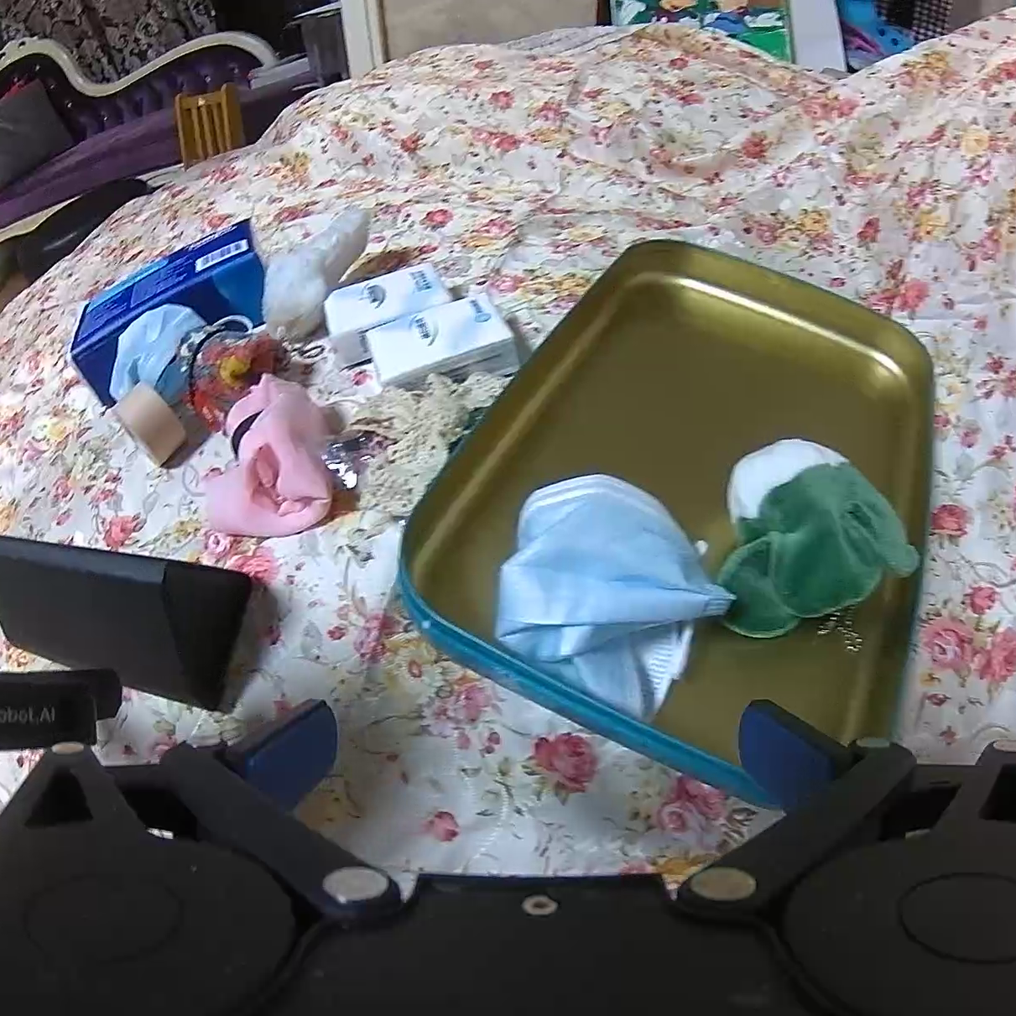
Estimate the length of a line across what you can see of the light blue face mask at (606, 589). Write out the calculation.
Physical span ≈ 7.6 cm
Edges: (559, 679), (656, 498)
Span in the image = √((656 - 559)² + (679 - 498)²) = 205 px
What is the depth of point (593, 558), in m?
0.21
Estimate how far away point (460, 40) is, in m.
0.69
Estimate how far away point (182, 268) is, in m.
0.35
